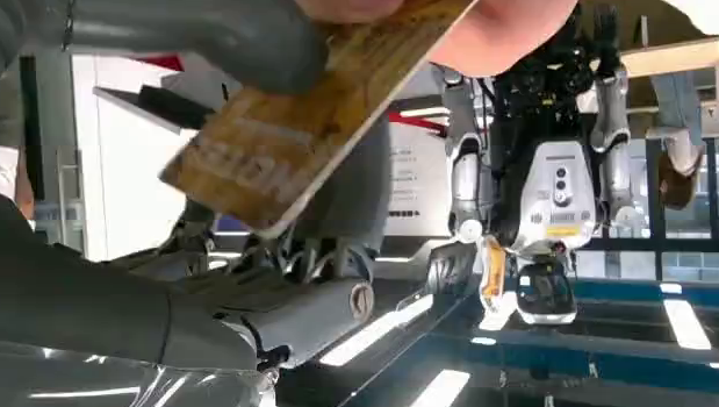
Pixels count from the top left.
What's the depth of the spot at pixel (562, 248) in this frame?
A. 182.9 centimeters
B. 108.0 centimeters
A
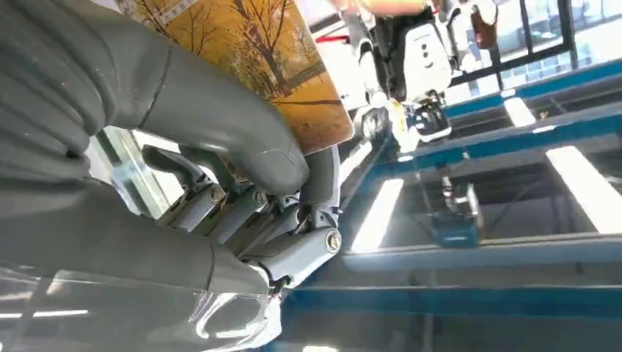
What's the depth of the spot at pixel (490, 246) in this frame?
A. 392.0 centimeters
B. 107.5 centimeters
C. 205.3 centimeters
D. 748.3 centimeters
C
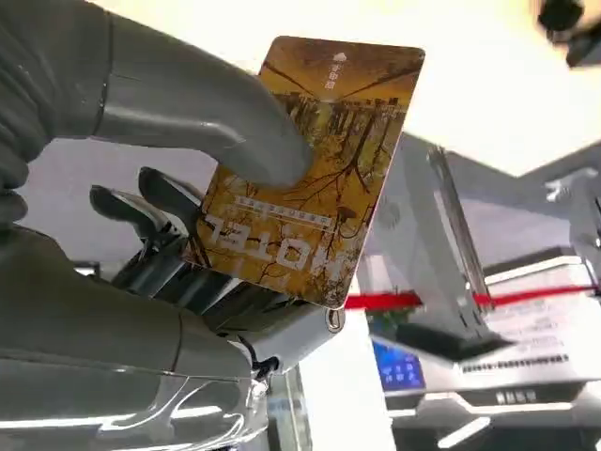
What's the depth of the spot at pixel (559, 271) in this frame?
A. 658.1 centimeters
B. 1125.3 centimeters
A
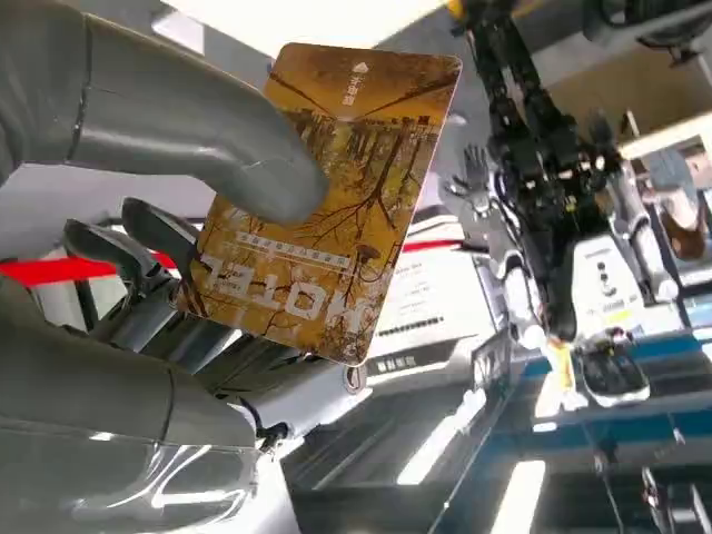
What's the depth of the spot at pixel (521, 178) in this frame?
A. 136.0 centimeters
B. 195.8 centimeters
B
